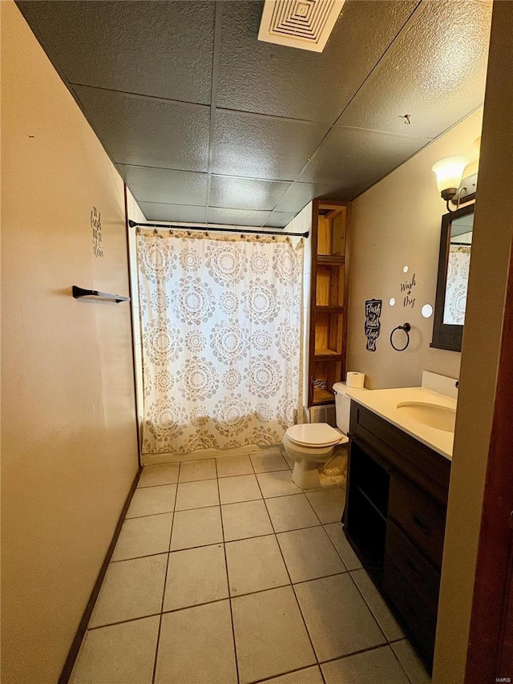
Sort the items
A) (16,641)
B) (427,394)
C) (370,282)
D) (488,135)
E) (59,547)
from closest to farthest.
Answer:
(488,135), (16,641), (59,547), (427,394), (370,282)

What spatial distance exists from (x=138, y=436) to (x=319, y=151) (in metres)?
2.49

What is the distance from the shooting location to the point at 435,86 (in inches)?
45.7

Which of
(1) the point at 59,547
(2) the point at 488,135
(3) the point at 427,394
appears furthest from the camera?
(3) the point at 427,394

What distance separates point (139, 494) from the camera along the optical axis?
2.04 m

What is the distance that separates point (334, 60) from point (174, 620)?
2.45 metres

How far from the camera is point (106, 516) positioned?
1485 millimetres

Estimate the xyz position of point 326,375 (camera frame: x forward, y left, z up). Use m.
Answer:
(2.80, -0.73, -0.35)

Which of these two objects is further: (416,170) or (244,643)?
(416,170)

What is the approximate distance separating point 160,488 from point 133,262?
1832 mm

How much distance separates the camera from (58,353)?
1.02 meters

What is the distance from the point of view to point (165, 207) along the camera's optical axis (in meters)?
2.53

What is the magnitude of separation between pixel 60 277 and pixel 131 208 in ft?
4.82

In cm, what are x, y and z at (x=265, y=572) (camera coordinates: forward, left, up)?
(144, -5, -123)

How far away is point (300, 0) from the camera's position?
32.7 inches

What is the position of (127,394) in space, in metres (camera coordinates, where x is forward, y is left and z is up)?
(1.98, 0.95, -0.38)

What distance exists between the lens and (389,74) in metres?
1.12

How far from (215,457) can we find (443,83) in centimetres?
286

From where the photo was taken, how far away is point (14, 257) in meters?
0.79

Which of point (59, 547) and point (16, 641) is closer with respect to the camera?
point (16, 641)

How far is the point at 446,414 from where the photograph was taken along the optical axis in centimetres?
137

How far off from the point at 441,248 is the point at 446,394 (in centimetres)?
81

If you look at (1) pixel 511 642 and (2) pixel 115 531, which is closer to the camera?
(1) pixel 511 642
